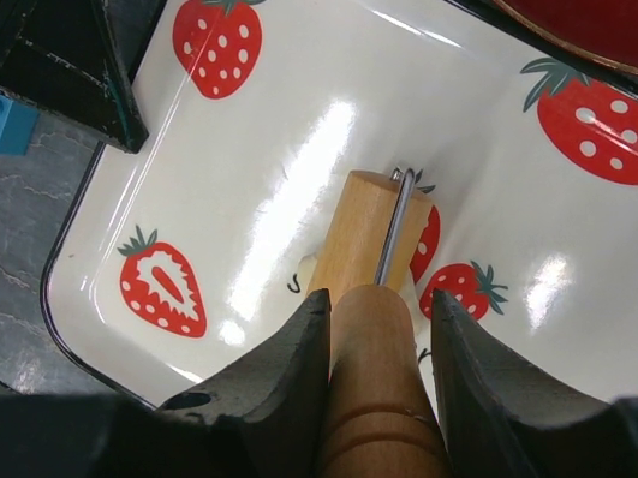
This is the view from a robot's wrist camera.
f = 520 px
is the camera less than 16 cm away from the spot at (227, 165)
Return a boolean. False
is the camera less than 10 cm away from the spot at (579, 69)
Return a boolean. False
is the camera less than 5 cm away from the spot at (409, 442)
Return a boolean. False
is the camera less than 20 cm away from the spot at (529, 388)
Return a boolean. True
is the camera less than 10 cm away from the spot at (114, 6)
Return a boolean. False
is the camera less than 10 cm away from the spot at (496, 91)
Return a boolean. False
